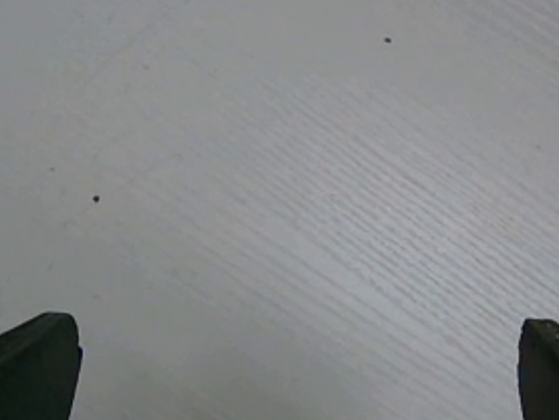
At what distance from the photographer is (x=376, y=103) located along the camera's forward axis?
10.95 inches

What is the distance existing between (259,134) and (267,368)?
0.079 metres

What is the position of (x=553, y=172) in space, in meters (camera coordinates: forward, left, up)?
(0.276, -0.097, 0.013)

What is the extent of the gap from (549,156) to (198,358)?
14.1cm

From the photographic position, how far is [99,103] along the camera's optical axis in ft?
0.896

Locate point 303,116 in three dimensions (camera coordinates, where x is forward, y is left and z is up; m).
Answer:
(0.276, -0.009, 0.032)

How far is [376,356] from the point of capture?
0.851 ft

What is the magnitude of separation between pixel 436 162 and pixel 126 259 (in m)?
0.111

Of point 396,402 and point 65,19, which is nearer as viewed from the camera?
point 396,402

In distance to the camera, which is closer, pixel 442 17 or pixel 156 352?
pixel 156 352

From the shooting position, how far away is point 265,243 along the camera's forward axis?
266mm

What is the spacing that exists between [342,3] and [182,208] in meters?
0.093

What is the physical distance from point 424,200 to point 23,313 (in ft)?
0.452

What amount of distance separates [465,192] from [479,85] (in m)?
0.040

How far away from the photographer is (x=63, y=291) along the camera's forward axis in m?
0.259

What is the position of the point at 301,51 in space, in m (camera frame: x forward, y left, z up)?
(0.281, -0.008, 0.055)

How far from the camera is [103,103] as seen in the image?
0.897 feet

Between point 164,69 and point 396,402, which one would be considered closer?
point 396,402

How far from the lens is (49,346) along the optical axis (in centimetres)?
13.8

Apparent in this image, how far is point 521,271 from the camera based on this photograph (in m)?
0.268

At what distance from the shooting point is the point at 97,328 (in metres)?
0.257
